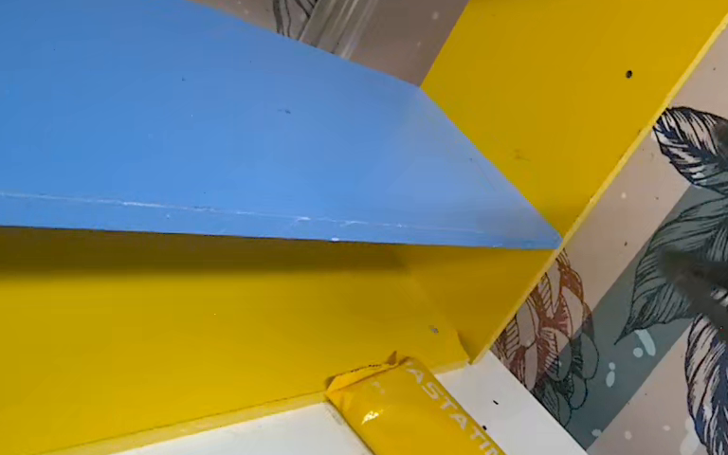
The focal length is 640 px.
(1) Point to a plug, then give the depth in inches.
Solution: I don't see the plug anywhere in the frame.
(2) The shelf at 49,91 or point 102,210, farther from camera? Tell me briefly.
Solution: Farther: the shelf at 49,91
